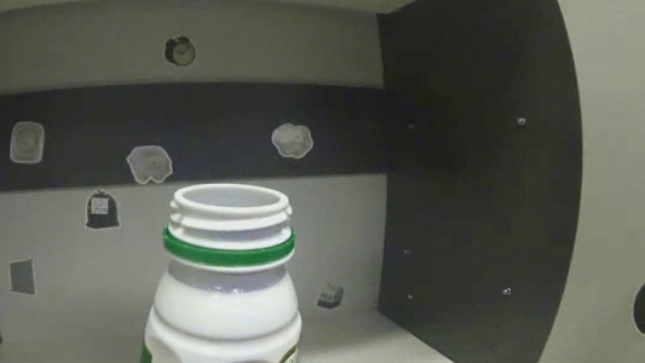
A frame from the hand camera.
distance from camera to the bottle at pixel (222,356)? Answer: approximately 9.0 centimeters
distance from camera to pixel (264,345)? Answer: approximately 9.6 centimeters
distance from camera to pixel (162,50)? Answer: approximately 37.2 centimeters
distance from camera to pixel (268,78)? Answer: approximately 42.5 centimeters
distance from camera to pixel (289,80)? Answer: approximately 43.6 centimeters
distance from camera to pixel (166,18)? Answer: approximately 37.1 centimeters
